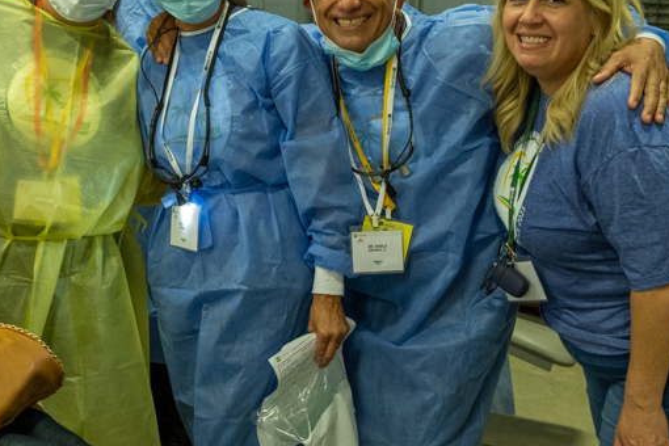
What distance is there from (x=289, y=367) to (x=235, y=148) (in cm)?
41

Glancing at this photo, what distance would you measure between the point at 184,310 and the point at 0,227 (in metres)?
0.42

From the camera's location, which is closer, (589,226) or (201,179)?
(589,226)

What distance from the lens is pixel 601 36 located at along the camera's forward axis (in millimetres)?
1497

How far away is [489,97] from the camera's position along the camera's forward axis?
1.69 metres

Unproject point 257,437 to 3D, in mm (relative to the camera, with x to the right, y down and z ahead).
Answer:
(-149, 406, 1846)

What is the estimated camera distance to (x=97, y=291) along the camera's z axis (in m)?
1.96

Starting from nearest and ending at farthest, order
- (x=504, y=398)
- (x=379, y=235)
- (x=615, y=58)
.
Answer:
1. (x=615, y=58)
2. (x=379, y=235)
3. (x=504, y=398)

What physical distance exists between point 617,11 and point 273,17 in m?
0.63

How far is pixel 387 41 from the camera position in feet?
5.67

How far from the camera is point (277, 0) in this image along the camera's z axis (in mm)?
5965

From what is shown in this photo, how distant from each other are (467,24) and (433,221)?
359 mm

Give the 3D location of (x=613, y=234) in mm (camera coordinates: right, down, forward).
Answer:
(388, 13, 1411)

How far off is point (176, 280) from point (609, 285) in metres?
0.78

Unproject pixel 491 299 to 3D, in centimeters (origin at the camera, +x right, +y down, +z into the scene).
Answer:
(27, 13, 177)

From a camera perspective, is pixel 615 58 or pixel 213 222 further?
pixel 213 222

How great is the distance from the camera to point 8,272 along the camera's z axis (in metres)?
1.91

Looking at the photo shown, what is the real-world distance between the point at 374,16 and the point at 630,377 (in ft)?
2.39

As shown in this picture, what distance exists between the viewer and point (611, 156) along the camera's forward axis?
1376mm

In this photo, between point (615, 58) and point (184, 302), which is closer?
point (615, 58)

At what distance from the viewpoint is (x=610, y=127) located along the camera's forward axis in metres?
1.38

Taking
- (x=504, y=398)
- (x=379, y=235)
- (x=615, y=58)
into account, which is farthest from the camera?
(x=504, y=398)

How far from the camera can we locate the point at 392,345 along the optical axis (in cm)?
181
